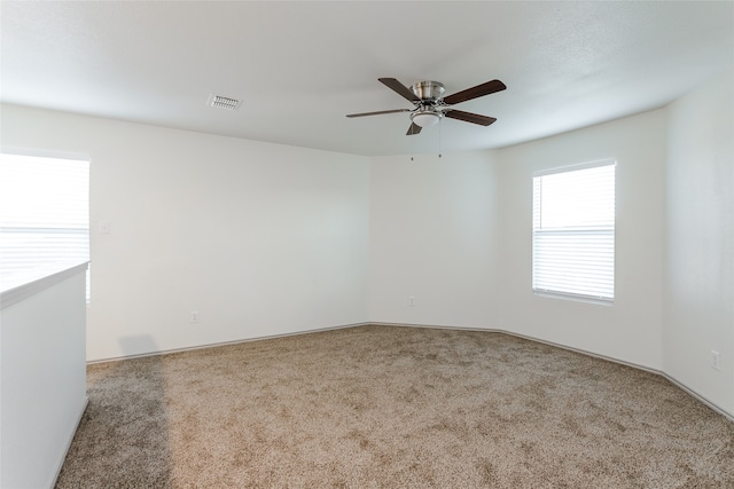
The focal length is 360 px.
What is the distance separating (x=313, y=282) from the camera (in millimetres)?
4863

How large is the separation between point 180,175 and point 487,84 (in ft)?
11.1

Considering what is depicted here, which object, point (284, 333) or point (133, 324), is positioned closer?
point (133, 324)

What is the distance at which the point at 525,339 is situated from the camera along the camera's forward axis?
452 centimetres

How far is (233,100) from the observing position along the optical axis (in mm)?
3133

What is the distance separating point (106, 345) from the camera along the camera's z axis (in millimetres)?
3666

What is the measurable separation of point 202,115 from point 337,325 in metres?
3.09

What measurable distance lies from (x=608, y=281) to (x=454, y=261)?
6.01ft

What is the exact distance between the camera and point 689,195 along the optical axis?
3.01 meters

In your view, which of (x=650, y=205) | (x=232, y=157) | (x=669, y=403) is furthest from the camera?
(x=232, y=157)

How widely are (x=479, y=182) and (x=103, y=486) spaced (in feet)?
15.6

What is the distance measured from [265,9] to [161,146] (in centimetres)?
263

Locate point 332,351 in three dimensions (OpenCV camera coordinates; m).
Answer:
(-0.39, 1.19, 4.04)

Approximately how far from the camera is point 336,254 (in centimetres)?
504

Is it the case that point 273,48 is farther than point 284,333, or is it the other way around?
point 284,333

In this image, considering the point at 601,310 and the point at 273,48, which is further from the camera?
the point at 601,310

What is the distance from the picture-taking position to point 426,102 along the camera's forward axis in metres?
2.70

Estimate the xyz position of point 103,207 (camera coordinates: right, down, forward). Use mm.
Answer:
(-2676, -373, 3662)

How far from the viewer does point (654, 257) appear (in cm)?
344

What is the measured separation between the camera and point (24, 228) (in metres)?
3.35

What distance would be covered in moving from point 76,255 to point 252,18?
3.08 metres

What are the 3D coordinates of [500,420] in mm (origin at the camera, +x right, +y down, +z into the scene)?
(919, 1214, 2477)

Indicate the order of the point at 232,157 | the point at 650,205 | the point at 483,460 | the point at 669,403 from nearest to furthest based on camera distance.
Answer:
1. the point at 483,460
2. the point at 669,403
3. the point at 650,205
4. the point at 232,157
